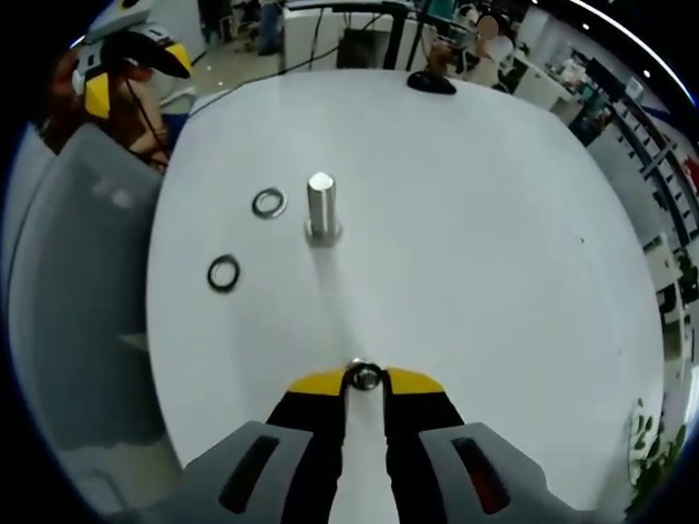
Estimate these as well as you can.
Question: I'm trying to figure out if the surface at [353, 356] or the surface at [439, 284] is closer to the camera. Which? Tell me briefly.
Answer: the surface at [353, 356]

Question: What is the distance between the surface at [219, 394] and the surface at [439, 284], measured point to point? Tell me briefly.
Answer: Looks like 20.9 cm.

Question: The surface at [500, 187] to the surface at [445, 307], how far? Tell me briefly.
Answer: About 19.7 cm apart.

Question: Camera distance of the surface at [285, 275]? Tell me briefly.
Answer: I'd say 19.0 cm.

Question: What's the depth to the surface at [435, 166]? Tell me briefly.
Answer: Its depth is about 25.8 cm.

Question: Judging from the image, how far is the surface at [353, 356] from the surface at [285, 275]? Tell me briefly.
Answer: Approximately 8.5 cm.

